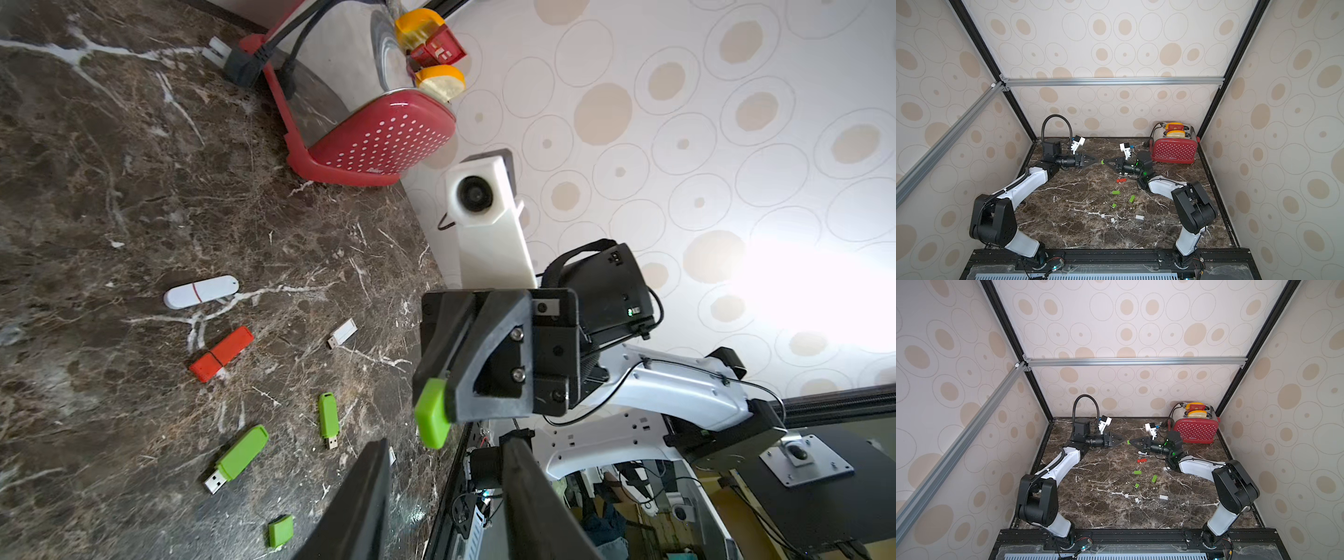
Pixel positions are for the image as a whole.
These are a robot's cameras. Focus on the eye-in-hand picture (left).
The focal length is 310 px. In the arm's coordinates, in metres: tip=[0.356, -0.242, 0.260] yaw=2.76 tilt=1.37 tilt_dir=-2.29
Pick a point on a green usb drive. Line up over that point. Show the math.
Green usb drive: pixel (430, 418)
Going straight down, the gripper lands at: (99, 515)
Error right in the picture ≈ 0.007 m
Error up in the picture ≈ 0.015 m
Picture right, in the arm's axes = (cos(yaw), sin(yaw)) = (cos(2.76), sin(2.76)) = (-0.928, 0.372)
Picture up, in the arm's axes = (-sin(yaw), cos(yaw)) = (-0.372, -0.928)
Move = error right × picture right + error up × picture up = 0.007 × (-0.928, 0.372) + 0.015 × (-0.372, -0.928) = (-0.012, -0.011) m
Goal = tip + move = (0.356, -0.242) + (-0.012, -0.011) = (0.344, -0.253) m
Distance to move = √((-0.012)² + (-0.011)²) = 0.016 m
Lined up to begin with (within 0.02 m)? 0.016 < 0.02, so yes
